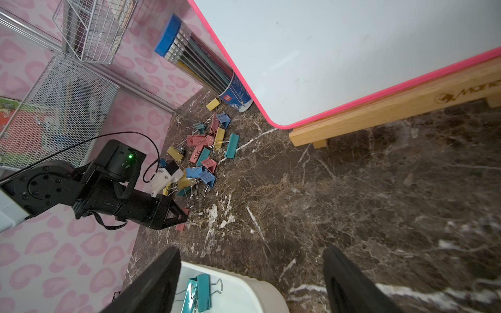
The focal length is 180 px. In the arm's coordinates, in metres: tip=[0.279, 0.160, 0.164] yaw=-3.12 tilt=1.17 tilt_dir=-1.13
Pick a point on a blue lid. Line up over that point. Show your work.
Blue lid: pixel (173, 26)
Going straight down, the gripper lands at: (346, 263)
Gap right in the image ~ -0.112 m
Gap up in the image ~ 0.302 m
Image right, in the arm's axes = (cos(yaw), sin(yaw)) = (cos(-3.12), sin(-3.12)) = (-1.000, -0.022)
Image up, in the arm's axes = (-sin(yaw), cos(yaw)) = (0.022, -1.000)
Move = gap right * image right + gap up * image up = -0.112 * (-1.000, -0.022) + 0.302 * (0.022, -1.000) = (0.119, -0.300) m
New position = tip + move = (0.279, 0.160) + (0.119, -0.300) = (0.398, -0.140) m
Distance to move = sqrt(0.119**2 + (-0.300)**2) = 0.323 m
Lined up already (within 0.02 m)? 0.323 >= 0.02, so no
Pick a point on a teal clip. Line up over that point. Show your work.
Teal clip: pixel (233, 137)
Going straight down, the gripper lands at: (346, 263)
Gap right in the image ~ -0.173 m
Gap up in the image ~ 0.232 m
Image right, in the arm's axes = (cos(yaw), sin(yaw)) = (cos(-3.12), sin(-3.12)) = (-1.000, -0.022)
Image up, in the arm's axes = (-sin(yaw), cos(yaw)) = (0.022, -1.000)
Move = gap right * image right + gap up * image up = -0.173 * (-1.000, -0.022) + 0.232 * (0.022, -1.000) = (0.178, -0.228) m
New position = tip + move = (0.279, 0.160) + (0.178, -0.228) = (0.457, -0.068) m
Distance to move = sqrt(0.178**2 + (-0.228)**2) = 0.289 m
Lined up already (within 0.02 m)? 0.289 >= 0.02, so no
